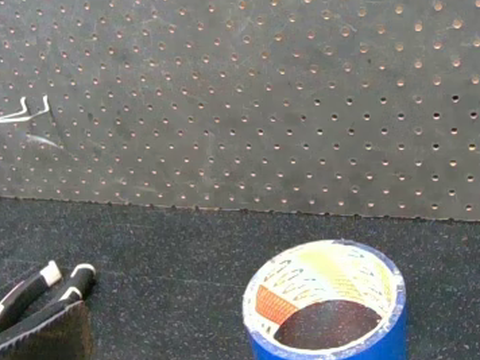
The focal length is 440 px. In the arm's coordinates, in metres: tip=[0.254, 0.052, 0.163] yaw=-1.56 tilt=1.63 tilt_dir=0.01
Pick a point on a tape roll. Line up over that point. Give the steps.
Tape roll: at (325, 322)
Going straight down, the gripper lands: below the image
Error right in the image ≈ -0.011 m
Error up in the image ≈ 0.123 m
Image right, in the arm's axes = (cos(yaw), sin(yaw)) = (cos(-1.56), sin(-1.56)) = (0.011, -1.000)
Image up, in the arm's axes = (-sin(yaw), cos(yaw)) = (1.000, 0.011)
Move = error right · image right + error up · image up = -0.011 · (0.011, -1.000) + 0.123 · (1.000, 0.011) = (0.123, 0.012) m
Goal = tip + move = (0.254, 0.052) + (0.123, 0.012) = (0.377, 0.064) m
Length of the move = √(0.123² + 0.012²) = 0.124 m
Lined up before the move (within 0.02 m)? 0.124 ≥ 0.02, so no
